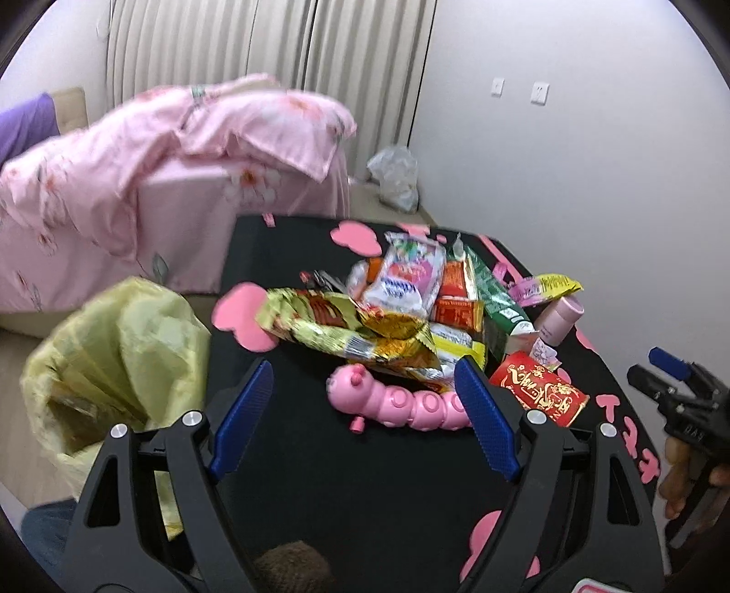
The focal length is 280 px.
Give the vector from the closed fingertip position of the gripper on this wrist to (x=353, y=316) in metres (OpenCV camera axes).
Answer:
(-0.006, -0.015, 0.082)

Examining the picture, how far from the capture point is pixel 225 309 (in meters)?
0.246

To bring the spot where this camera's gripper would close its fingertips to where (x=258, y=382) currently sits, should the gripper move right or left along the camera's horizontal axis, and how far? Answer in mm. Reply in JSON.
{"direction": "left", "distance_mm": 40}

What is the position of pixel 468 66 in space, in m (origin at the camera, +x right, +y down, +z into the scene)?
(0.594, -1.253, 1.099)

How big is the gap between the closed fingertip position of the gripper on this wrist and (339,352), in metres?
0.071

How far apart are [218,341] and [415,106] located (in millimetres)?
2293

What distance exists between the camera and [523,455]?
0.193 ft

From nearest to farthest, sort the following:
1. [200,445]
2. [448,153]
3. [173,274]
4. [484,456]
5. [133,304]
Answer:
[200,445] → [484,456] → [133,304] → [173,274] → [448,153]

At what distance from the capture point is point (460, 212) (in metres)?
1.376

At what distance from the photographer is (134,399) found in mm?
231

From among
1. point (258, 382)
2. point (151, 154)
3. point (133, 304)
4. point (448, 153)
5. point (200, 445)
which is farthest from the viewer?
point (448, 153)

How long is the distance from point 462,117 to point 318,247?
140.4 cm

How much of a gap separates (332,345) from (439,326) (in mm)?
101

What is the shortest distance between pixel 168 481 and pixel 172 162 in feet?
1.671

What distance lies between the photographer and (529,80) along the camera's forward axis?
718mm

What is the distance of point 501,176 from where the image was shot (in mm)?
1024

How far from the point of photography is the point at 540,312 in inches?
14.51

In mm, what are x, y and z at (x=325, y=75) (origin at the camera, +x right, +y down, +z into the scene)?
(-270, -1596, 1605)

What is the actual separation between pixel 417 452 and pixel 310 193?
0.416m

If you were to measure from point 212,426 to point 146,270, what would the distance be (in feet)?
1.893

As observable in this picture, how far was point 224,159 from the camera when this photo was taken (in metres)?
0.411

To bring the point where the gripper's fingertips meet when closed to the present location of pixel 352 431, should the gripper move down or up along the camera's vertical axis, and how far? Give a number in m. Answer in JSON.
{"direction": "down", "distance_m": 0.068}

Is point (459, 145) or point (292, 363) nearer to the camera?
point (292, 363)

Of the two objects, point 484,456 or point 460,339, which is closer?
point 484,456

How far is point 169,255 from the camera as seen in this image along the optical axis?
0.460 meters

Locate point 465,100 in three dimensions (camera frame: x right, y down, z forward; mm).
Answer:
(570, -1051, 1207)

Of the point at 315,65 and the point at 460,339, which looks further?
the point at 315,65
